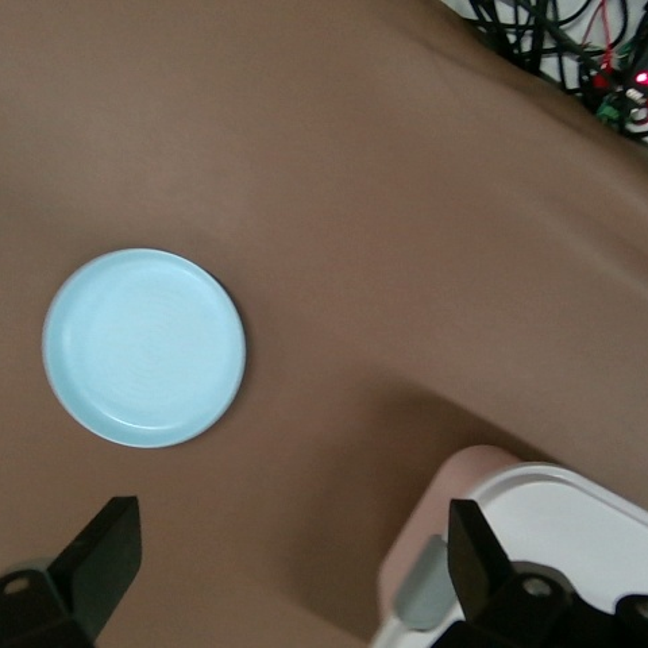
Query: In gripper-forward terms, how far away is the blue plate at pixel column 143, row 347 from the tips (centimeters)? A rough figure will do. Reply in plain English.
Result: The forward distance from the fingertips along the tool axis to the blue plate at pixel column 143, row 347 is 34 cm.
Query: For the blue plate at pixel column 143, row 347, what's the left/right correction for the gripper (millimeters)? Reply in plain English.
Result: Laterally, the blue plate at pixel column 143, row 347 lies away from the gripper tips by 165 mm to the left.
